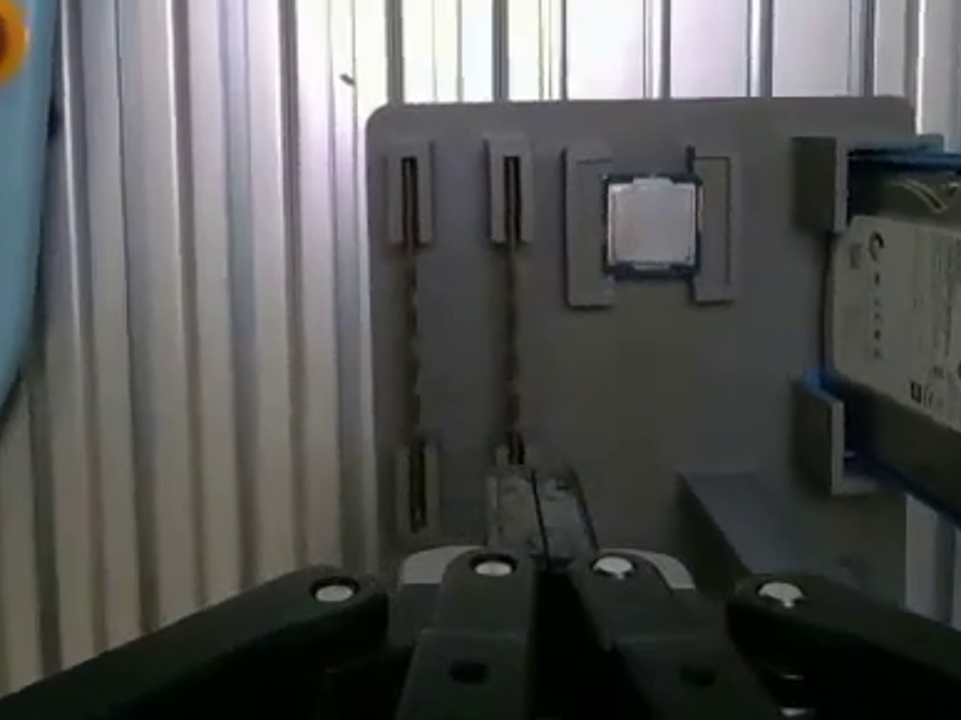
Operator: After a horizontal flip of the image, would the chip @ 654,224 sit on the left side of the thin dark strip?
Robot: yes
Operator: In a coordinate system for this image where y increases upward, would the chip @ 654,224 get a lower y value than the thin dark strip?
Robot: no
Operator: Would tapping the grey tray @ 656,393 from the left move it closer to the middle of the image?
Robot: no
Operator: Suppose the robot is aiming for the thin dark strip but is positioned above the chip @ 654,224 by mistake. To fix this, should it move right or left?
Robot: left
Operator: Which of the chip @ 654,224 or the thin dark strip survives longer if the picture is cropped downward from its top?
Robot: the thin dark strip
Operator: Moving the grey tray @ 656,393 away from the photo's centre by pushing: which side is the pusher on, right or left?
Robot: left
